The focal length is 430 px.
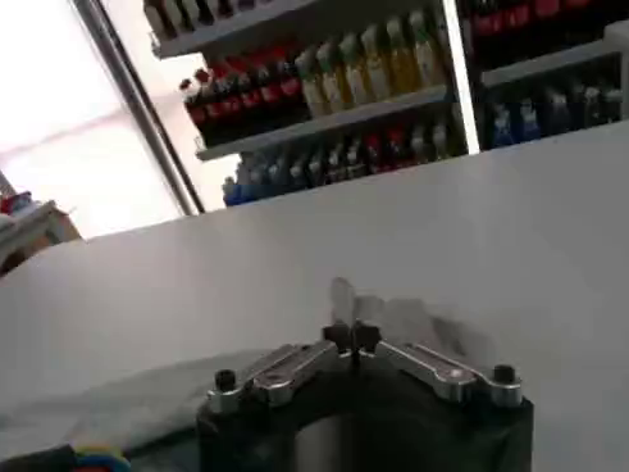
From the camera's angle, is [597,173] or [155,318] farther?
[155,318]

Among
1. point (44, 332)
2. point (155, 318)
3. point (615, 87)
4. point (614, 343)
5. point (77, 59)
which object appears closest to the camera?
point (614, 343)

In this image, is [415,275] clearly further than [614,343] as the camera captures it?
Yes

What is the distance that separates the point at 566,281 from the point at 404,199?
23.9 centimetres

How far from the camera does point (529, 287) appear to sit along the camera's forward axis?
1.077ft

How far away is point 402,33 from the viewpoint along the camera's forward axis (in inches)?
47.80

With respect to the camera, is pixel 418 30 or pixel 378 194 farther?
pixel 418 30

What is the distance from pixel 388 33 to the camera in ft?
4.044

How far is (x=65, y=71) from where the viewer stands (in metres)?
2.278

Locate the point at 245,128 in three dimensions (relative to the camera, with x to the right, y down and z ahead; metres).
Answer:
(-0.236, -0.368, 1.490)

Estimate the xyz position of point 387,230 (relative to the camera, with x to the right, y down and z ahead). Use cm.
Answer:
(8.3, -0.6, 47.9)

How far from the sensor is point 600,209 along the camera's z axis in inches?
14.98

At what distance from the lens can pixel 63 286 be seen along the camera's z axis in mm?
678

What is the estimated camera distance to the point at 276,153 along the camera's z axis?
167.2 centimetres

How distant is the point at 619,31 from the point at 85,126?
248.0cm

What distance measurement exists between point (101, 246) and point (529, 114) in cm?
115.7

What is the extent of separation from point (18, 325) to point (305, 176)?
40.36 inches

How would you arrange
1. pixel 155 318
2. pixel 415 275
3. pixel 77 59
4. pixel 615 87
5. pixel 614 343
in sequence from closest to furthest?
pixel 614 343, pixel 415 275, pixel 155 318, pixel 615 87, pixel 77 59

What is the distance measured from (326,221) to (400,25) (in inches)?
35.78

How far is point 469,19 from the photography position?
1085mm

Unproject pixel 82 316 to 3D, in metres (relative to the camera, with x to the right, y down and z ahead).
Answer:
(-0.298, 0.103, 0.561)

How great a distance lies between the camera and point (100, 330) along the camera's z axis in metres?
0.513

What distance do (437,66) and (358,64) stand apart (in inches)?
9.23
